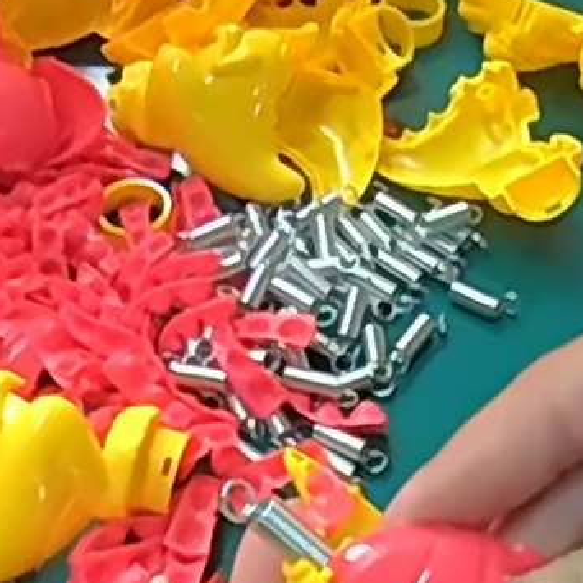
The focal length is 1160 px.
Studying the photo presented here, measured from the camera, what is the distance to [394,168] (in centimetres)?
40.2

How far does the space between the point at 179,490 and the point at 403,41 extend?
209 millimetres

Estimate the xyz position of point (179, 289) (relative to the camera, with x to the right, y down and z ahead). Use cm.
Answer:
(-3.4, 0.0, 35.0)

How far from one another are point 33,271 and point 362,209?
110 mm

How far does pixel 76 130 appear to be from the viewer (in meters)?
0.395

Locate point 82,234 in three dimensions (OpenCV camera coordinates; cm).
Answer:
(-6.7, -1.8, 36.9)

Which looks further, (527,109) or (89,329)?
(527,109)

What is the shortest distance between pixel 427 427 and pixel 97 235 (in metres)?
0.121

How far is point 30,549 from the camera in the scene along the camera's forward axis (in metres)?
0.305

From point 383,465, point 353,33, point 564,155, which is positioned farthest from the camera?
point 353,33

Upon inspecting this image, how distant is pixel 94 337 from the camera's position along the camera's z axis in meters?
0.340

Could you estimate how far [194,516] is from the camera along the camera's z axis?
309 millimetres

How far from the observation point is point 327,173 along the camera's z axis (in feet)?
1.309

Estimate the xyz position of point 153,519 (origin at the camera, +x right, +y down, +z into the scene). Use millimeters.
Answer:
(-37, 61, 307)

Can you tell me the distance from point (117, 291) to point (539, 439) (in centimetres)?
19.0

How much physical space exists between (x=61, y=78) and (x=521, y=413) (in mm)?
244

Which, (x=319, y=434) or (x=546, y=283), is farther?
(x=546, y=283)

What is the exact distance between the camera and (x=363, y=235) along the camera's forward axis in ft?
1.242

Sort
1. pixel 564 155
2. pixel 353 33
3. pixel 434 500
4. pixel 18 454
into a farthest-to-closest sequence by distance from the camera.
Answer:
pixel 353 33
pixel 564 155
pixel 18 454
pixel 434 500

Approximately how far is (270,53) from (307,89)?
1.48 inches

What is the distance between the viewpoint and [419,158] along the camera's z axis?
403mm

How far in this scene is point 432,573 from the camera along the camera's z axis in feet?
0.657

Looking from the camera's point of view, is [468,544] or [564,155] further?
[564,155]
